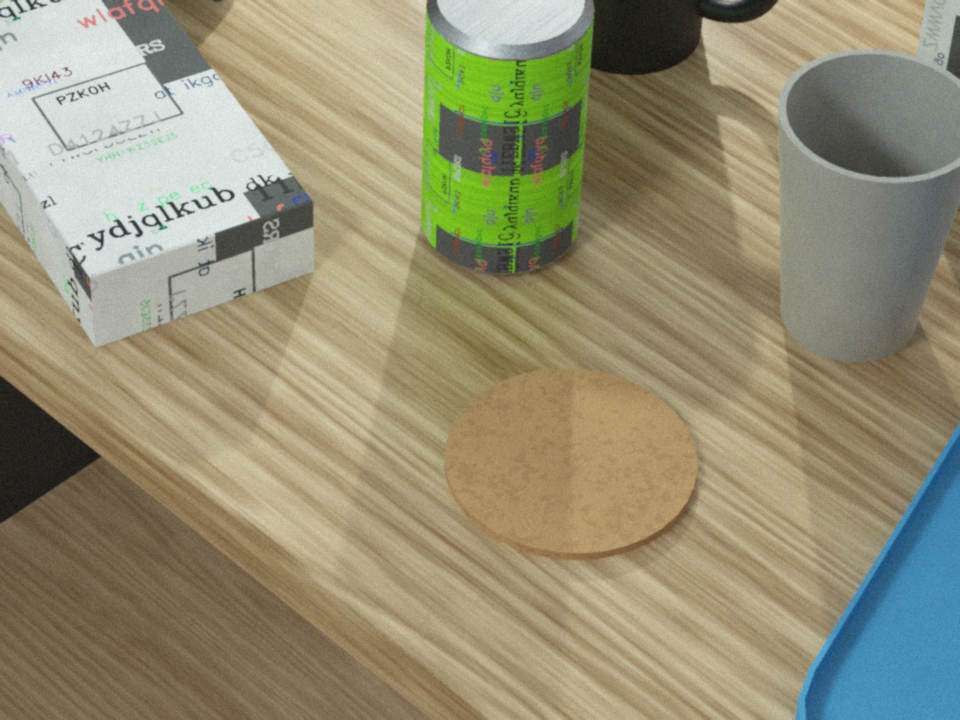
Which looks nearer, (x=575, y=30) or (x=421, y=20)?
(x=575, y=30)

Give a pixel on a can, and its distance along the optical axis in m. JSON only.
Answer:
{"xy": [504, 130], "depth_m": 1.179}

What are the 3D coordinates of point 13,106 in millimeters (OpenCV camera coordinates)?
(-194, -105, 1244)

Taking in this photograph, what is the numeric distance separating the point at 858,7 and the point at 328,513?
0.394 metres

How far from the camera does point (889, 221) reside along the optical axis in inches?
45.00

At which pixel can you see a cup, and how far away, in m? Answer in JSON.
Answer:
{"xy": [860, 222], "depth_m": 1.145}

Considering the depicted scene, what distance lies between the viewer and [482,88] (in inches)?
45.89

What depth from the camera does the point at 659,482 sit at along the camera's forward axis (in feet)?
3.786

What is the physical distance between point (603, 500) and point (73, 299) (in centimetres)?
23.3

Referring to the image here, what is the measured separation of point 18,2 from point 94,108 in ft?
0.261

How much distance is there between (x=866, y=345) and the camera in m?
1.202

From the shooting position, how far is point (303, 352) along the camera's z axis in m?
1.204

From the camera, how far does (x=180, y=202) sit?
3.955 feet

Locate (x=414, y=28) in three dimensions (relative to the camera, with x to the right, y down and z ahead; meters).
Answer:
(-0.030, -0.150, 1.353)

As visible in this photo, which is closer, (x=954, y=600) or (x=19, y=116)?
(x=954, y=600)

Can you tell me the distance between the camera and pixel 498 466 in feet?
3.797

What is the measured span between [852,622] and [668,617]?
6.8 centimetres

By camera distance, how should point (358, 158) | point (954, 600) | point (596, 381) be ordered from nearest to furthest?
point (954, 600) < point (596, 381) < point (358, 158)

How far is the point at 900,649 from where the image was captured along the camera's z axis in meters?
1.100
